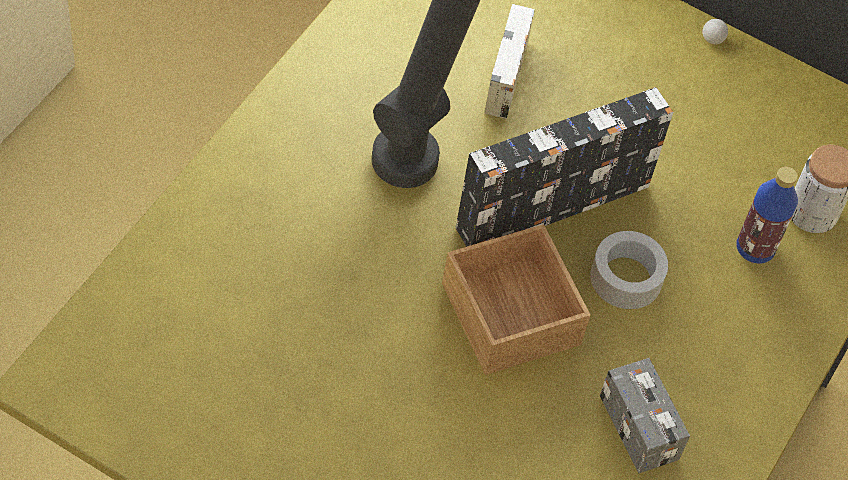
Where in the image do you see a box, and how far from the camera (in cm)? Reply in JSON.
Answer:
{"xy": [509, 61], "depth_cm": 291.8}

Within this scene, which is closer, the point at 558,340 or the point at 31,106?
the point at 558,340

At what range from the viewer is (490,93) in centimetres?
292.1

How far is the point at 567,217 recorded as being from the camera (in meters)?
2.87

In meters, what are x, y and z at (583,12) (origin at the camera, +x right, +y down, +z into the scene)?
(0.272, -0.387, 3.106)

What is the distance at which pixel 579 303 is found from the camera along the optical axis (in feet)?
8.79

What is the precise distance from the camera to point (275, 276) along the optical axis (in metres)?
2.76

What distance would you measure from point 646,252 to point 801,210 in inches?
10.42

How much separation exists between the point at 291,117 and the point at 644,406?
75.7cm

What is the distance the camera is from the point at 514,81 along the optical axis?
2.90m

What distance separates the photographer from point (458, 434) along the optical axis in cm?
263.9

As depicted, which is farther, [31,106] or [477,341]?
[31,106]

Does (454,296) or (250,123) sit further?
(250,123)

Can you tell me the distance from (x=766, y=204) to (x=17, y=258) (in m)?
1.71

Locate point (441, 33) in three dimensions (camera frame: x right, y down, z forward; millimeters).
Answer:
(24, -288, 2547)

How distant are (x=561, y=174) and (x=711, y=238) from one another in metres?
0.29

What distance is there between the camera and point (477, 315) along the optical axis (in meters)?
2.65

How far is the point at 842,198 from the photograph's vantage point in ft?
9.23
